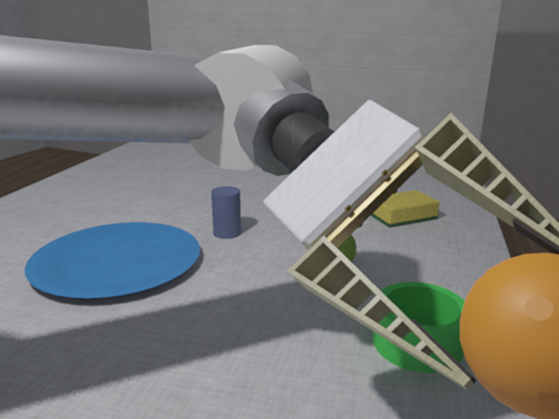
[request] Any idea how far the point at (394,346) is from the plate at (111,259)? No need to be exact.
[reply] About 41 cm.
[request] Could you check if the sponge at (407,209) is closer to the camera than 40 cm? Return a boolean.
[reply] False
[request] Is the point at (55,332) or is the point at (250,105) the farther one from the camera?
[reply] The point at (55,332).
